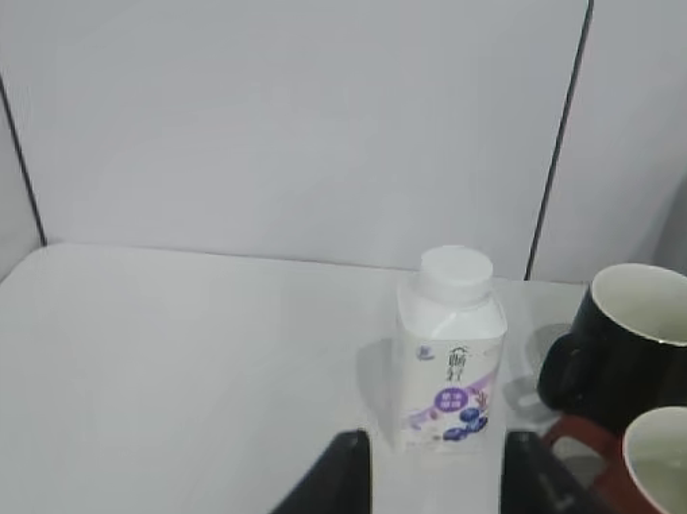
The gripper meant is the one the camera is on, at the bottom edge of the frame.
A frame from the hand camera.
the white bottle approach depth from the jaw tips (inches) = 8.7
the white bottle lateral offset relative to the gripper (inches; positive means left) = -0.5
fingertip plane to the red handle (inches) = 10.5
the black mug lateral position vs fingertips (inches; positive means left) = -4.7
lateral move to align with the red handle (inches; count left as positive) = -3.7
